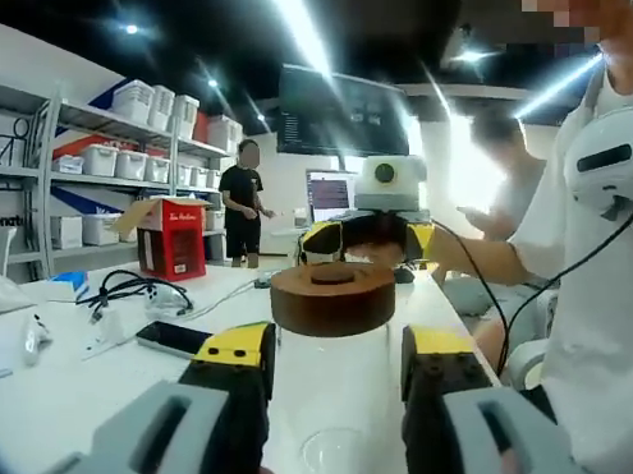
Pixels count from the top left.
estimated depth of pixel (434, 4): 1.7 m.
estimated depth of pixel (462, 124): 3.8 m.
range pixel (276, 36) to pixel (377, 10): 1.2 m.
pixel (177, 367) camera depth: 0.3 m.
larger camera distance pixel (276, 36) or pixel (223, 247): Pixel (223, 247).
range to pixel (377, 10): 2.0 m.
lens-to-pixel (539, 82) distance: 2.6 m.
Distance (pixel (462, 124), pixel (177, 367)): 4.9 m.
